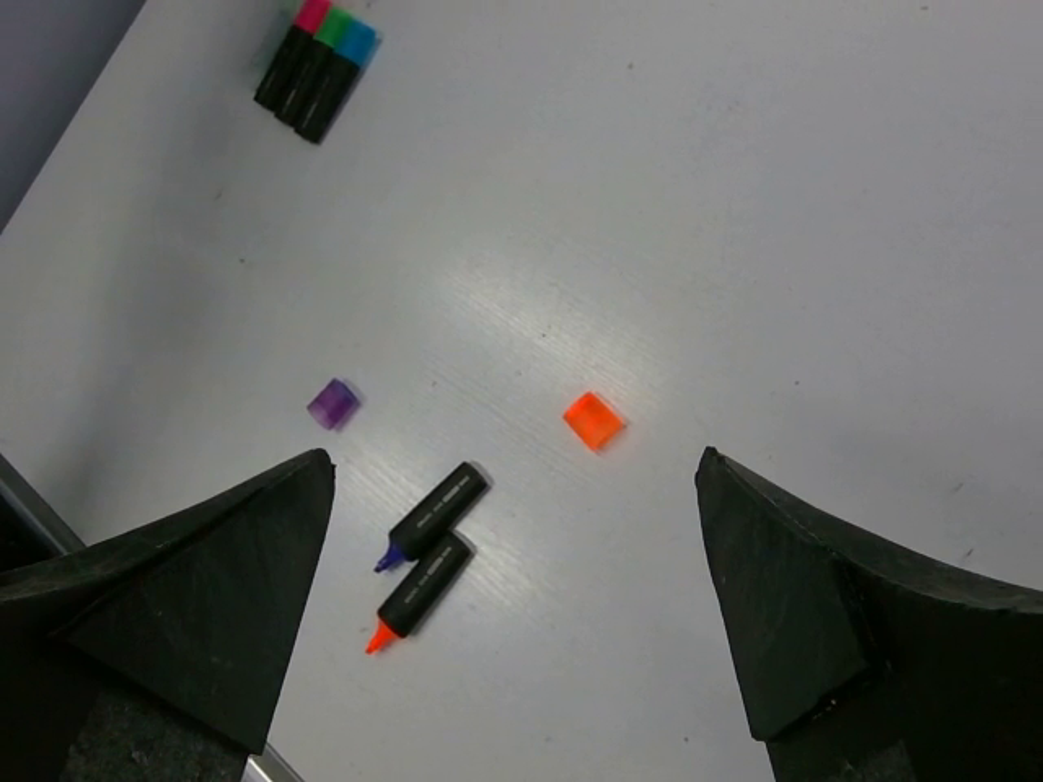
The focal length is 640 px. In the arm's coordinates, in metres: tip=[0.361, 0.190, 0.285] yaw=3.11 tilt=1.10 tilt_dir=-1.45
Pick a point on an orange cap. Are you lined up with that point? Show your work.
Orange cap: at (592, 419)
Where the gripper would land if lowered vertically: (654, 501)
Error right in the picture ≈ -0.037 m
Error up in the picture ≈ 0.053 m
Picture right, in the arm's axes = (cos(yaw), sin(yaw)) = (cos(3.11), sin(3.11)) = (-1.000, 0.032)
Picture up, in the arm's axes = (-sin(yaw), cos(yaw)) = (-0.032, -1.000)
Move = error right · picture right + error up · picture up = -0.037 · (-1.000, 0.032) + 0.053 · (-0.032, -1.000) = (0.035, -0.054) m
Target = tip + move = (0.361, 0.190) + (0.035, -0.054) = (0.396, 0.136) m
Distance to move = √(0.035² + (-0.054)²) = 0.064 m
Lined up (within 0.02 m)? 0.064 ≥ 0.02, so no
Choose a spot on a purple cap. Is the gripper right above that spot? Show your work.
Purple cap: at (331, 408)
Where the gripper would land if lowered vertically: (654, 501)
Error right in the picture ≈ -0.231 m
Error up in the picture ≈ 0.070 m
Picture right, in the arm's axes = (cos(yaw), sin(yaw)) = (cos(3.11), sin(3.11)) = (-1.000, 0.032)
Picture up, in the arm's axes = (-sin(yaw), cos(yaw)) = (-0.032, -1.000)
Move = error right · picture right + error up · picture up = -0.231 · (-1.000, 0.032) + 0.070 · (-0.032, -1.000) = (0.229, -0.077) m
Target = tip + move = (0.361, 0.190) + (0.229, -0.077) = (0.590, 0.113) m
Distance to move = √(0.229² + (-0.077)²) = 0.242 m
Lined up (within 0.02 m)? 0.242 ≥ 0.02, so no
